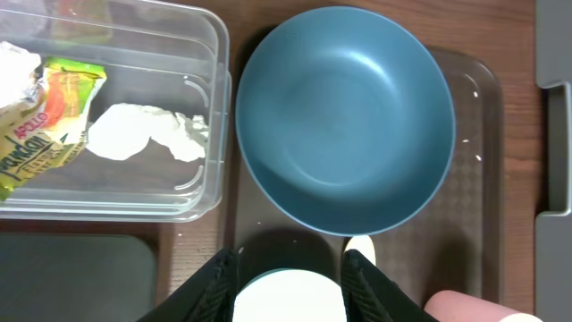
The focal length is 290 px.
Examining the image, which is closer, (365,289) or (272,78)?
(365,289)

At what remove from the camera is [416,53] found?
27.6cm

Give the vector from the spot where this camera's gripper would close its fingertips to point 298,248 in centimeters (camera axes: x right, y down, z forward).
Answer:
(1.1, 5.1, 18.9)

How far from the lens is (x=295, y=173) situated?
0.944 feet

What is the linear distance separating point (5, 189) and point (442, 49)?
407 millimetres

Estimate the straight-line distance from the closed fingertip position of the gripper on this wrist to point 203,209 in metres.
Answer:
0.094

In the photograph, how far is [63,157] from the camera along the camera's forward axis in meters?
0.208

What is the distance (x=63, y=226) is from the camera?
248 mm

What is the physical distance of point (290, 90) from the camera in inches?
11.46

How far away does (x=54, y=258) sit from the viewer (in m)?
0.244

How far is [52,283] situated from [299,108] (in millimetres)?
268

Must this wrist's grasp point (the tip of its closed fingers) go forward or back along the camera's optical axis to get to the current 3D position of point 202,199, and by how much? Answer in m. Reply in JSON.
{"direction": "forward", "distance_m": 0.079}

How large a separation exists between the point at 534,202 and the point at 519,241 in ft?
0.170

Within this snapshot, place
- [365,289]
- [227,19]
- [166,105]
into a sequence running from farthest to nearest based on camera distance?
1. [227,19]
2. [166,105]
3. [365,289]

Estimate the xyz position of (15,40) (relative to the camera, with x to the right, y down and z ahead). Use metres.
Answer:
(-0.229, -0.102, 0.242)

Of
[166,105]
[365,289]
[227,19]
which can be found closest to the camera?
[365,289]

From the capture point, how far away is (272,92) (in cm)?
28.3

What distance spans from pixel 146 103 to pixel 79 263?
151 mm

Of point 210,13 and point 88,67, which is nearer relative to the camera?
point 210,13

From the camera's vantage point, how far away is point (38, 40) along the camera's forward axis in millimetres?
247

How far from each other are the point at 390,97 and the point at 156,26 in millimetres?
236

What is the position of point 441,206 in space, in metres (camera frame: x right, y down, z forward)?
(0.170, 0.049, 0.318)

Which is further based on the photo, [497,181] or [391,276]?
[497,181]

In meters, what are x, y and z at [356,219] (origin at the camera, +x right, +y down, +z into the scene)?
(0.062, 0.053, 0.265)

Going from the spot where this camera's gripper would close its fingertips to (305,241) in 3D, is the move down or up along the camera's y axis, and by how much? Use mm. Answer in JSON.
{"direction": "down", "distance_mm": 45}

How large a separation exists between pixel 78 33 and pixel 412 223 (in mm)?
366

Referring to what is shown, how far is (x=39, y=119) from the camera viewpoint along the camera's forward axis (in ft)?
0.716
